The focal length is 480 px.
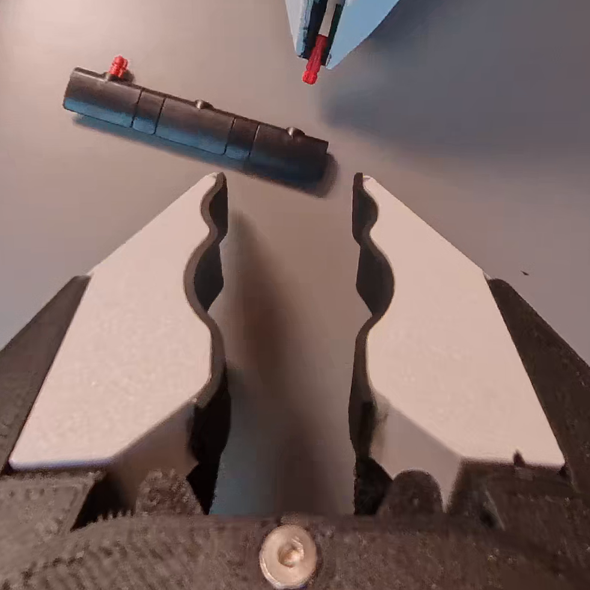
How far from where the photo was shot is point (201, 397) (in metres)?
0.074

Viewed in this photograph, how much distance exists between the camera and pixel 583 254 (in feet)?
0.545

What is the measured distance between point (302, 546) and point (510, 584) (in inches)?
0.83

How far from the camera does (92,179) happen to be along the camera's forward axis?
6.13 inches

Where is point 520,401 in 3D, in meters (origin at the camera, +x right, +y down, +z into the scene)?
(0.033, 0.014, 0.074)

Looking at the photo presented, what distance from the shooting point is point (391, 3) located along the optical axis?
0.131 meters

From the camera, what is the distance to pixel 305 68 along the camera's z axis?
0.164 m

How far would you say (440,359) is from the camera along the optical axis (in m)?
0.080

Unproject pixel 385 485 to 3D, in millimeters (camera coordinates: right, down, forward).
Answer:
(27, 54, 155)

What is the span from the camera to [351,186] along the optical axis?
162 millimetres

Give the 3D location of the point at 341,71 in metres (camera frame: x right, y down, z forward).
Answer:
(0.016, -0.082, 0.165)

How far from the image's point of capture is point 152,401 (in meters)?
0.073

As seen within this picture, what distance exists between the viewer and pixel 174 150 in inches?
6.23

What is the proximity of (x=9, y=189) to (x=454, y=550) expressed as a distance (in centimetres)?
15.9
